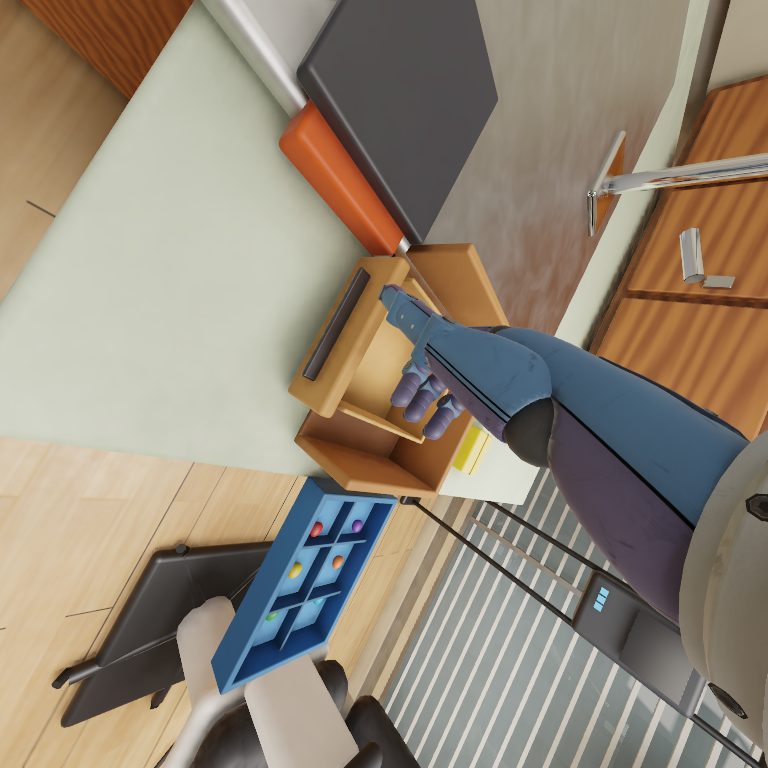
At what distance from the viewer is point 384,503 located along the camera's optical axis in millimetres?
383

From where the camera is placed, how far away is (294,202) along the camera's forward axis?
0.208 meters

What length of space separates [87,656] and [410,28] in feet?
6.278

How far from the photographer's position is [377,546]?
231.4 centimetres

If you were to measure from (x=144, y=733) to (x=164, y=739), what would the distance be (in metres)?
0.173

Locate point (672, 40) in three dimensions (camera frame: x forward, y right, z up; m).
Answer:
(0.631, 0.654, 0.779)

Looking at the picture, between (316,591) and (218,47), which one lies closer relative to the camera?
(218,47)

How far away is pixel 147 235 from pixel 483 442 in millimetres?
554

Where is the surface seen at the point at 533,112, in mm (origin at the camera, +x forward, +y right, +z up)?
(348, 187, 339)

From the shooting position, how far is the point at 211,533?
125.1 centimetres

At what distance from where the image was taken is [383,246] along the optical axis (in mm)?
241

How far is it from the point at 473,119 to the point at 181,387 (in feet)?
1.060

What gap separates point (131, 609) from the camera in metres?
1.058

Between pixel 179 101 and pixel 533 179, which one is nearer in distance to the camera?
pixel 179 101

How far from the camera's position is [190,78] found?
15.3 cm

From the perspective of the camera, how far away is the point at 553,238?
510 millimetres

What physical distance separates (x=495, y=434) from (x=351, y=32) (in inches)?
9.13

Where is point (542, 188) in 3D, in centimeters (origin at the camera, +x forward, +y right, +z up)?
(42.3, 24.1, 29.7)

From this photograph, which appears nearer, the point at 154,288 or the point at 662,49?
the point at 154,288

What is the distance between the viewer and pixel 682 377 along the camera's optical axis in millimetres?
824

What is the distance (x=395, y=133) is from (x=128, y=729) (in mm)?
2356

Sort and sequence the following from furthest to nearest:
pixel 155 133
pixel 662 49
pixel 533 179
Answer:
pixel 662 49
pixel 533 179
pixel 155 133

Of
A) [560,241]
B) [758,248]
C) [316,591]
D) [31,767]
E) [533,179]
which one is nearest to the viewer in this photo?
[316,591]
